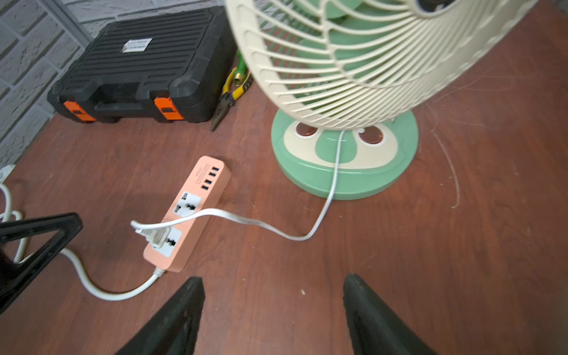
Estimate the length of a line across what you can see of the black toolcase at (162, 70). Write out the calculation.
True span: about 38.3 cm
Edge pixels: (51, 87), (232, 60)
Span in the image = sqrt((232 - 51)^2 + (87 - 60)^2) = 183 px
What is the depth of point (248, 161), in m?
0.350
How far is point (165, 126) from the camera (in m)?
0.436
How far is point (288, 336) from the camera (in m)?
0.228
